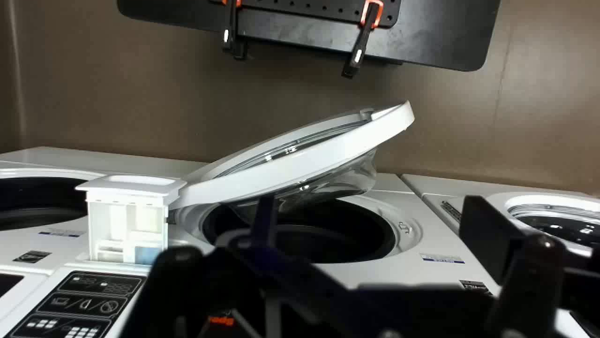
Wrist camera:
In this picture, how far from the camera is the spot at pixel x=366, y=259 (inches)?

about 24.5 in

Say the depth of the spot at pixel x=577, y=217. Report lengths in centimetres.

about 93.4 cm

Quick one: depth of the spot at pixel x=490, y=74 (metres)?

about 1.267 m

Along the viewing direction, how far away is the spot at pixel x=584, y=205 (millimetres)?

about 963 mm

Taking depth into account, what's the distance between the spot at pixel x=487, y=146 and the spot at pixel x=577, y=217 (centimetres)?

about 44.5 cm

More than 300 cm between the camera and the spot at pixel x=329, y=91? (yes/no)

no

